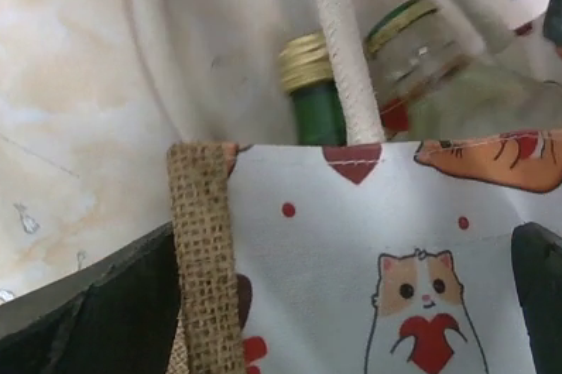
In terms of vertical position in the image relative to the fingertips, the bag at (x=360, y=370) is further down.
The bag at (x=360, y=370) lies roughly 37 mm from the fingertips.
